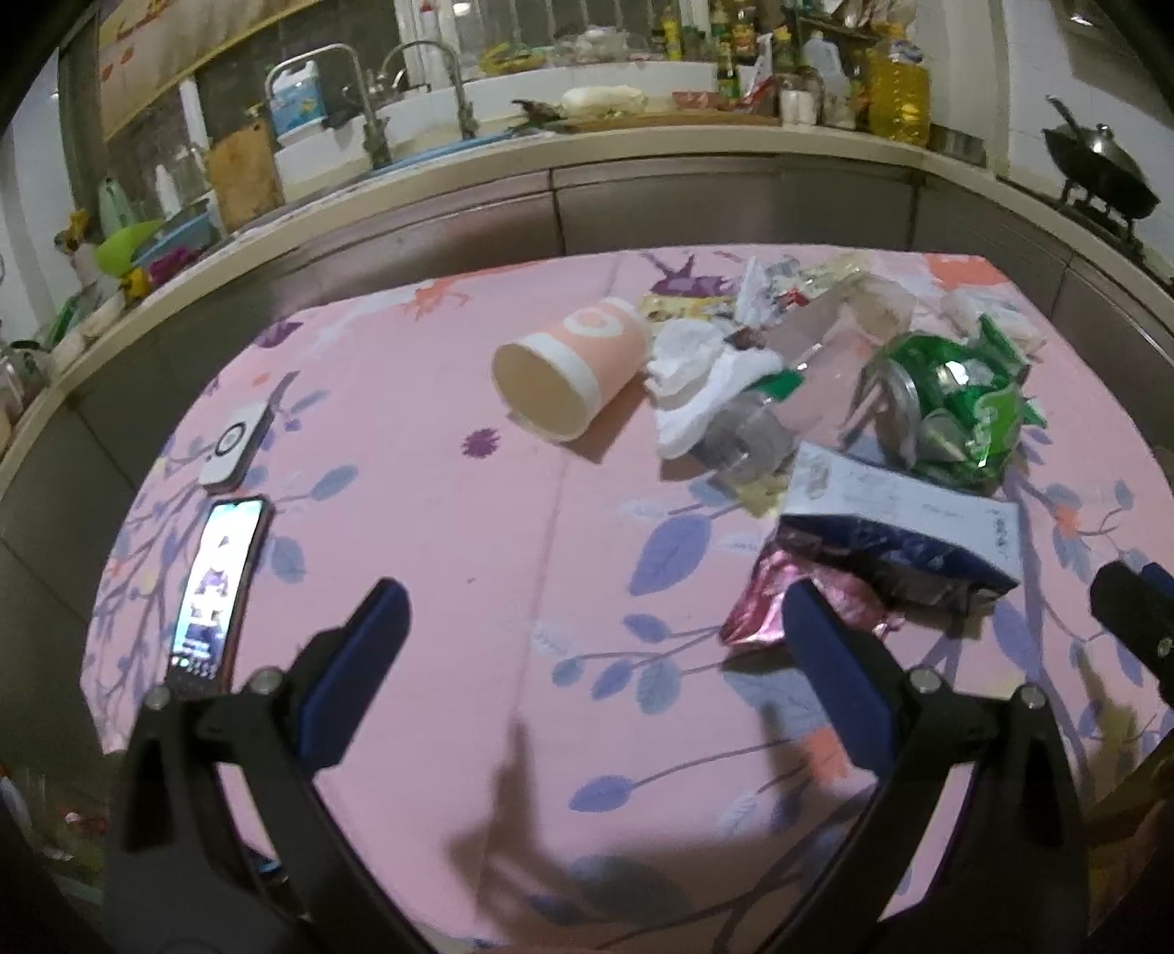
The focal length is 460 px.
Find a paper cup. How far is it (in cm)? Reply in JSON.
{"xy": [560, 376], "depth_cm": 22.8}
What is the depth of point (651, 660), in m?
0.182
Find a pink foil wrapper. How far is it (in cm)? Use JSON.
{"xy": [752, 624], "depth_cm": 15.2}
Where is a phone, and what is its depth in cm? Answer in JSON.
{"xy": [238, 528], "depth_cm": 25.0}
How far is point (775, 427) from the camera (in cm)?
20.4
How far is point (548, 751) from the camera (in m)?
0.161
